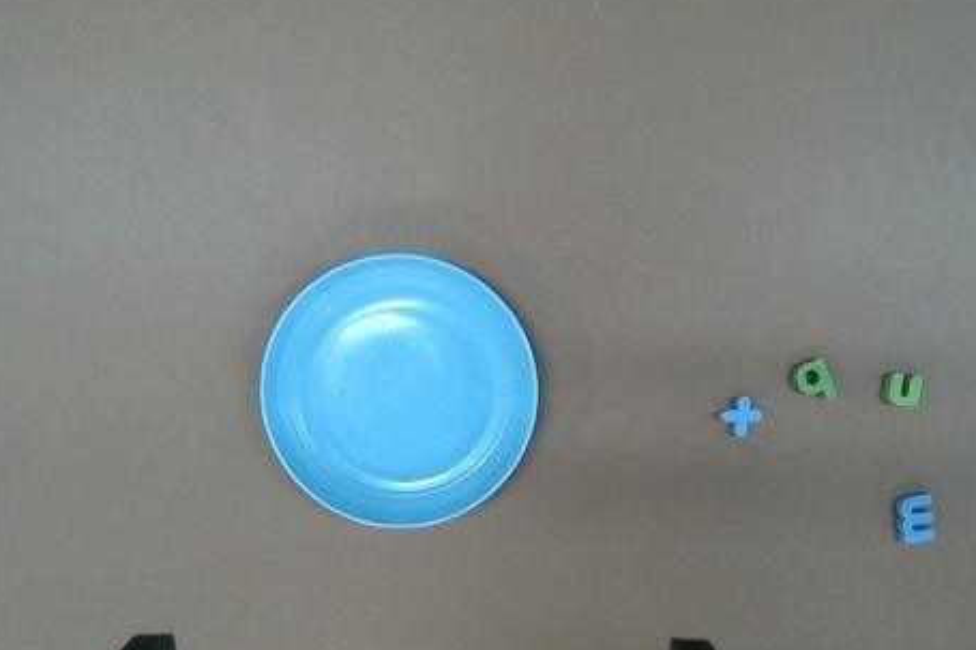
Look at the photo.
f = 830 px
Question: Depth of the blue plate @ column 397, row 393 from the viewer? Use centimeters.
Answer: 61.7 cm.

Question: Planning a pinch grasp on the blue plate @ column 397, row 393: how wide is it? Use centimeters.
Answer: Somewhere near 19.9 cm.

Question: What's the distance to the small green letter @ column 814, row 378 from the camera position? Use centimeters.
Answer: 62.0 cm from the camera.

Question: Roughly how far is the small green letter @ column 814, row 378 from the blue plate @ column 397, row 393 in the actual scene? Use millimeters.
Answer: Around 311 mm.

